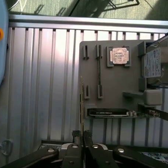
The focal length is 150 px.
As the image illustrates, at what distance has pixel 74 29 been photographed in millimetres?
419

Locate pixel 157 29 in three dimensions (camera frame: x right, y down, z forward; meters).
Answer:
(0.208, -0.155, 0.431)

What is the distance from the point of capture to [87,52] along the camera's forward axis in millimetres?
392

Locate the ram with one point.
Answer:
(81, 105)

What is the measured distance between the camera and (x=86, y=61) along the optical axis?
1.347 ft

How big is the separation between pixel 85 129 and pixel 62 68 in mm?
187

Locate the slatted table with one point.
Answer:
(43,87)

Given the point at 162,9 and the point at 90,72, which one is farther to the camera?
the point at 162,9

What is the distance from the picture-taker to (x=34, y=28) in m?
0.413

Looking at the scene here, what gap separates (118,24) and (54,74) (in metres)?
0.234

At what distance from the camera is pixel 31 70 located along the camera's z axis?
0.410m

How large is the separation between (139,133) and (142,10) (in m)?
1.220

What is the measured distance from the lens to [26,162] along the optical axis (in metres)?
0.080

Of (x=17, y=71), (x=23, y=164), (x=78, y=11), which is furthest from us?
(x=78, y=11)

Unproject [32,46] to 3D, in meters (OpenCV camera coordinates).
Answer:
(-0.149, -0.110, 0.412)

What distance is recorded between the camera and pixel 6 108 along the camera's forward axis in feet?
1.325

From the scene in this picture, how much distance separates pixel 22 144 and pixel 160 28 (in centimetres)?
51.9

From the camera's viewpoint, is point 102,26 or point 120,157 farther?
point 102,26

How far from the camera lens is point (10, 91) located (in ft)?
1.330
